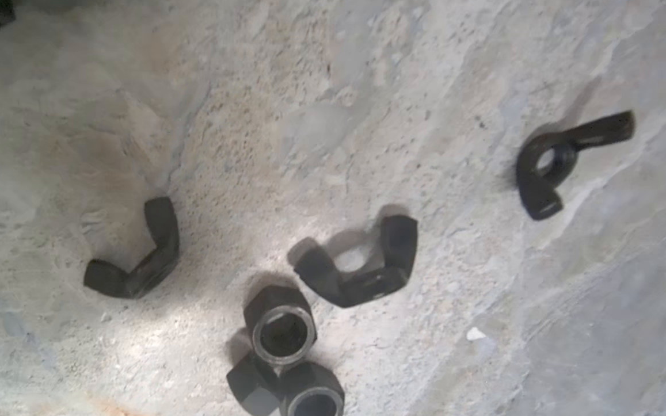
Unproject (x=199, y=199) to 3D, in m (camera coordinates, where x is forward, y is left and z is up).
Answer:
(0.105, 0.038, 0.002)

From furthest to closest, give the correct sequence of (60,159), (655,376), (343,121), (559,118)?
(655,376), (559,118), (343,121), (60,159)

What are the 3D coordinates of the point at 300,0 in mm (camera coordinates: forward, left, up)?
(101, 9, 48)

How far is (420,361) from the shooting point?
0.485ft

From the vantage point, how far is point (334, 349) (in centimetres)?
13.4

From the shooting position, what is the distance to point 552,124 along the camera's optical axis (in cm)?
13.6

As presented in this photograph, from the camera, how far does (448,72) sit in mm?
120

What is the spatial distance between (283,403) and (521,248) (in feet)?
0.30

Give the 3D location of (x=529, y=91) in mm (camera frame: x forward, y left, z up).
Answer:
(130, -54, 30)

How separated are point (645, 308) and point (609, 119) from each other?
7.5cm

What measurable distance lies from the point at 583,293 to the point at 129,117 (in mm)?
163

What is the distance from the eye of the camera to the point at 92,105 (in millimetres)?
89

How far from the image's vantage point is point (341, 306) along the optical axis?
0.12m

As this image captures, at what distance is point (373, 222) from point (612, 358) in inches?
4.64

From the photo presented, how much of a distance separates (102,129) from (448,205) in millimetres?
104

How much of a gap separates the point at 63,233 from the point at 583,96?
15.5cm

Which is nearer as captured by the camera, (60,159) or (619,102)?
(60,159)

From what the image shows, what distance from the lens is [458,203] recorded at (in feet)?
0.44

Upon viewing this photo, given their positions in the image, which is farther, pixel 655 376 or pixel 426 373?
pixel 655 376

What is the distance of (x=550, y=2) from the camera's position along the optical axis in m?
0.12

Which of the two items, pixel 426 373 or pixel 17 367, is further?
pixel 426 373

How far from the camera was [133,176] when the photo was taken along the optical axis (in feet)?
0.32

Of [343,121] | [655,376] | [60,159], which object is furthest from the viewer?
[655,376]
